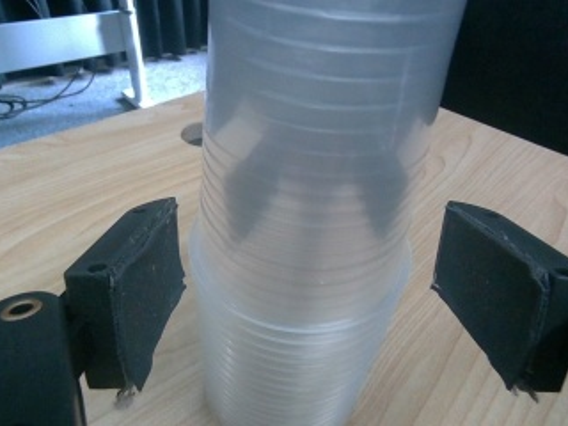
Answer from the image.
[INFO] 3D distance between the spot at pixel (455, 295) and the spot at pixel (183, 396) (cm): 13
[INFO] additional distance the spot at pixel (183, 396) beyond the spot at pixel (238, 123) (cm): 9
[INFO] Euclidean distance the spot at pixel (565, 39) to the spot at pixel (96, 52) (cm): 154
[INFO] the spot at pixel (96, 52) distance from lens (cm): 149
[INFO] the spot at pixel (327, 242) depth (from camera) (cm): 9
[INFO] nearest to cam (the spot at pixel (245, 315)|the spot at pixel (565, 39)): spot at pixel (245, 315)
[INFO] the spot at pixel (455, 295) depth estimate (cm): 9
